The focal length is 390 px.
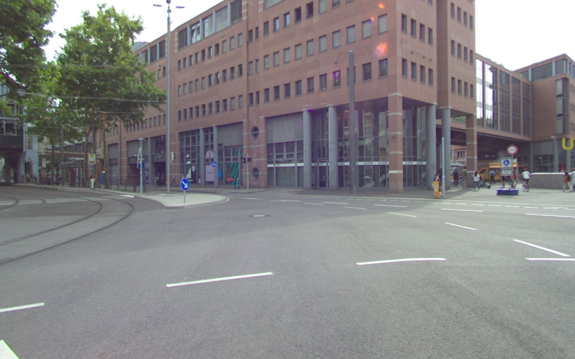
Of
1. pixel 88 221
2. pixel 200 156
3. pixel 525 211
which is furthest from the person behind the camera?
pixel 200 156

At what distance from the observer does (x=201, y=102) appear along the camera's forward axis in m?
45.2

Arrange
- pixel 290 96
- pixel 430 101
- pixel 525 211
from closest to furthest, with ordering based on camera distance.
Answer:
pixel 525 211, pixel 430 101, pixel 290 96

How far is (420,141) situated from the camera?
3336 centimetres

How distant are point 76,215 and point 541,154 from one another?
252 ft

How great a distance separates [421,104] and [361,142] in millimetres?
5826

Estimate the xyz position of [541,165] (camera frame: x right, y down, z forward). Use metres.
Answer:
(44.19, -2.44, 71.27)

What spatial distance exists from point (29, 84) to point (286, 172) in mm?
21506

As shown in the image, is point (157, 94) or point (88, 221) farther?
point (157, 94)

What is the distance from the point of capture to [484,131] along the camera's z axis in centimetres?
5567

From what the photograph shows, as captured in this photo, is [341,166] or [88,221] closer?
[88,221]

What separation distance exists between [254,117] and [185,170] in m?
14.5

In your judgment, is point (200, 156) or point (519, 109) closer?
point (200, 156)

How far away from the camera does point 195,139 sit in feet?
169

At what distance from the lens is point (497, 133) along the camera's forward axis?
59.5m

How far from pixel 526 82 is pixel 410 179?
48.1m

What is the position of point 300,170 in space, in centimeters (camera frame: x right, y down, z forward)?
(117, -84, 3529)

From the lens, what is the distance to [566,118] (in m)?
67.6

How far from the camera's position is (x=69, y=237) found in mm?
9666

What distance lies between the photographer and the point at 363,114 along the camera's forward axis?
32175 millimetres

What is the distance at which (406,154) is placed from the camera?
1279 inches

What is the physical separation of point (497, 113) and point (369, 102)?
127 feet

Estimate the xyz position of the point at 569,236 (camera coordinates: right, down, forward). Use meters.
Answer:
(6.61, 1.29, 9.68)
